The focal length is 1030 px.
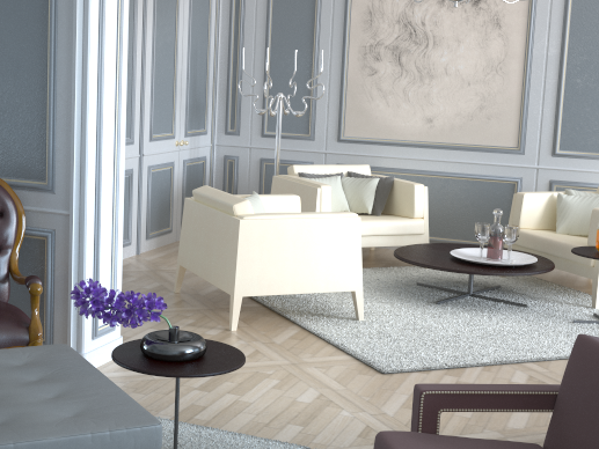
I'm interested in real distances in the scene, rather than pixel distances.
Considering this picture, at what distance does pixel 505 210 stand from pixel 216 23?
2479 mm

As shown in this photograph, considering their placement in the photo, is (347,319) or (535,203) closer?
(347,319)

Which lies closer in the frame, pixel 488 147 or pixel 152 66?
pixel 152 66

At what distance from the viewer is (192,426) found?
11.9 ft

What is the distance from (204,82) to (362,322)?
2906mm

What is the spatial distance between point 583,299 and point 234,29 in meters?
3.20

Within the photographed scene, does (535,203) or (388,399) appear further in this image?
(535,203)

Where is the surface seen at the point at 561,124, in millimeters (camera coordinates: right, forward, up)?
(1706, 6971, 660)

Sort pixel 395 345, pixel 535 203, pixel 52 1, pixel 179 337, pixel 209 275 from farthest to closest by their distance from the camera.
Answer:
pixel 535 203
pixel 209 275
pixel 395 345
pixel 52 1
pixel 179 337

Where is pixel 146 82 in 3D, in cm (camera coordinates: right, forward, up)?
(-100, 663, 93)

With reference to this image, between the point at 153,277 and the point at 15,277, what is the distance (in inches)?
83.6

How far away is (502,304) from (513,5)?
2.23m

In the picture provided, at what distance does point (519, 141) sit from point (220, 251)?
277 cm

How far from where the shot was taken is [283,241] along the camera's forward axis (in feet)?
16.6

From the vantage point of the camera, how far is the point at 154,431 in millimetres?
2614

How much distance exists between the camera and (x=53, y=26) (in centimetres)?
399

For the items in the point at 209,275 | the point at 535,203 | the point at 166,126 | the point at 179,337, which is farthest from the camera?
the point at 166,126

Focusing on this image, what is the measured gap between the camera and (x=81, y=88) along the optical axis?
4.01m

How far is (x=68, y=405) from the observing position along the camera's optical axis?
8.89 feet

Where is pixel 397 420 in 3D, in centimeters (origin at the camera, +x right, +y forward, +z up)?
(36, 387, -72)

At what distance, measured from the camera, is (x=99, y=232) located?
4.16m

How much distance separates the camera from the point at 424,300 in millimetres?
5832

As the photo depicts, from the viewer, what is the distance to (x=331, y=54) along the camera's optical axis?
741 centimetres
